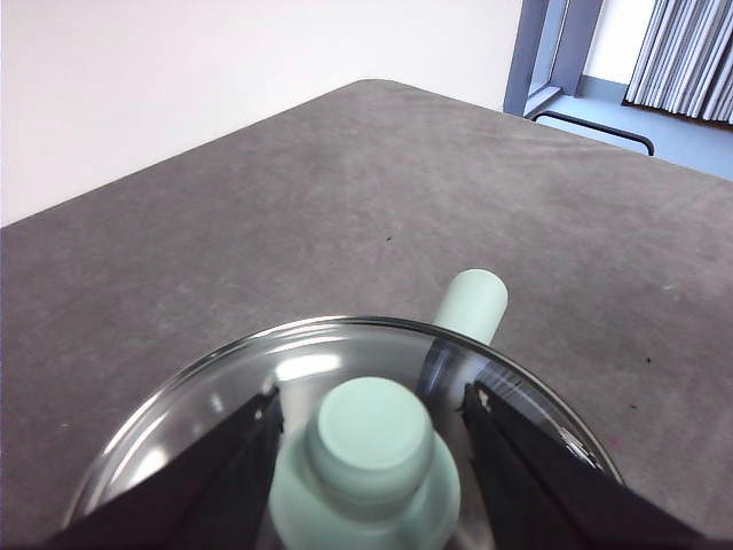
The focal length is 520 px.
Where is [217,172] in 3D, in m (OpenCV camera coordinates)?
(-0.178, -0.116, 0.586)

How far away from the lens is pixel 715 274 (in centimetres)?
48.3

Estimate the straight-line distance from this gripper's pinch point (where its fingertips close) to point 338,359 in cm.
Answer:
7.5

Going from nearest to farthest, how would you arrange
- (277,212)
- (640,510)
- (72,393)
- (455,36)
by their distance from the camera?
(640,510) → (72,393) → (277,212) → (455,36)

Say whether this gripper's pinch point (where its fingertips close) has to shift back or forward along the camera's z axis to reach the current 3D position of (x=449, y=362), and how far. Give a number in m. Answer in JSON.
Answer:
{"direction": "forward", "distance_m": 0.070}

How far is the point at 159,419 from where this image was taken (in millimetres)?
169

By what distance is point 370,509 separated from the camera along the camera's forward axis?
0.120 metres

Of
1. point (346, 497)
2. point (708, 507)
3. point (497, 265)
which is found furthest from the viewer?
point (497, 265)

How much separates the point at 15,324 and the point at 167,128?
28.7 cm

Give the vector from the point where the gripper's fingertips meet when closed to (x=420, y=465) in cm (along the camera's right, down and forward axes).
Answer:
(1.0, 1.5, -0.2)

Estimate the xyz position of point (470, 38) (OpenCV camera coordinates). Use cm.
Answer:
(19.9, -49.8, 109.7)

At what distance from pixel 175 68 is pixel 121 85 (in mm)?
66

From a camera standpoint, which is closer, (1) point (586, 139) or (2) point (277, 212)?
(2) point (277, 212)

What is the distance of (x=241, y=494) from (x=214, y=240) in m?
0.412

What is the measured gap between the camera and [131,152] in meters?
0.567

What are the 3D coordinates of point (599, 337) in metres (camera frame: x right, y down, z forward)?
(0.178, 0.049, 0.413)

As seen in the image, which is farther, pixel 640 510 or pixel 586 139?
pixel 586 139

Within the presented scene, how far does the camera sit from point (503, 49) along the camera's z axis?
1262 mm

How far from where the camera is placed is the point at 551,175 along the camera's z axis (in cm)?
61.9

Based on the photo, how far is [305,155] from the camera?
0.630m

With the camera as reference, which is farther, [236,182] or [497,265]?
[236,182]

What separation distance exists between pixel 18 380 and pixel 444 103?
25.22 inches

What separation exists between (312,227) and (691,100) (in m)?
2.911

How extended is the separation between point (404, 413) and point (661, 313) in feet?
1.278

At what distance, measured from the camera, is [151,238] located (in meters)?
0.483

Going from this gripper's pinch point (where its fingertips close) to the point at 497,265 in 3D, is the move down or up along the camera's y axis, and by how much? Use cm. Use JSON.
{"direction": "up", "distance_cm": 3.9}

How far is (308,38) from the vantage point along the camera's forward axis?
2.346 feet
